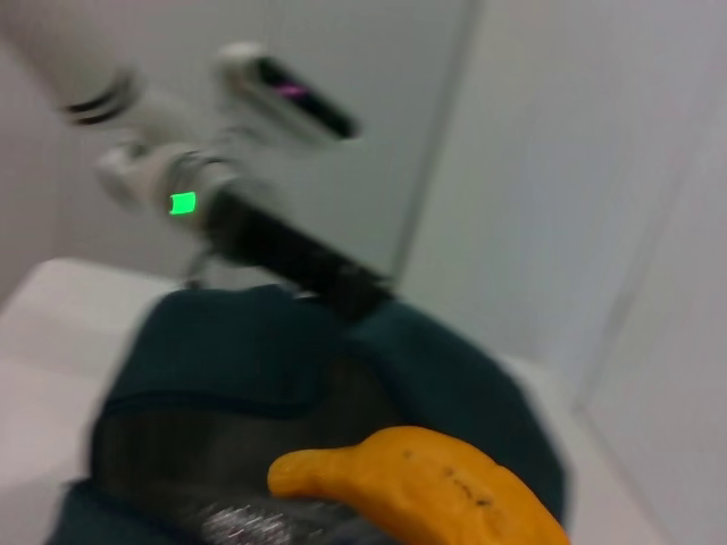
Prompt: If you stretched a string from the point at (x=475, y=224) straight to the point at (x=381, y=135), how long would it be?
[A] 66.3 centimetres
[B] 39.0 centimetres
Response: B

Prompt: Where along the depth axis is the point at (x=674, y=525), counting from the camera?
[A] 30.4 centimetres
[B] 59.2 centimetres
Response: B

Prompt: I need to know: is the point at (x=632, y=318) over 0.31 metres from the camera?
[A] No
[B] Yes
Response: B

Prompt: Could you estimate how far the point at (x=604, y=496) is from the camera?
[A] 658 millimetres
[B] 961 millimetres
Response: A

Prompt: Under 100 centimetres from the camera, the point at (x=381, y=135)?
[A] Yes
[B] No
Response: B

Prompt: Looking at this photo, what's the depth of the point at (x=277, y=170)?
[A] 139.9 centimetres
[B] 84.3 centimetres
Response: A

